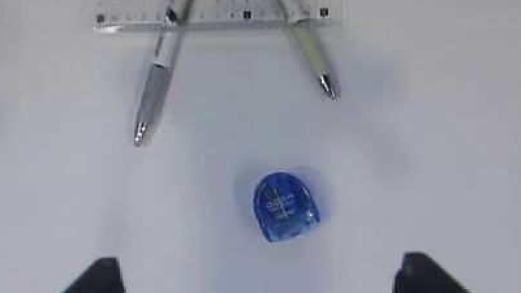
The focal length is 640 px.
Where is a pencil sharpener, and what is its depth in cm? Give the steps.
Pixel: (285, 206)
Edge pixels: (268, 176), (297, 235)
Apparent size = √((297 − 268)² + (235 − 176)²) = 66 px
Actual size ≈ 3.9 cm
Depth = focal length × actual size / apparent size = 640 × 3.9 / 66 = 37.8 cm
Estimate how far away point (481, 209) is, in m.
0.38
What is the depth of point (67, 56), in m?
0.44
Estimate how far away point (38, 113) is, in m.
0.44
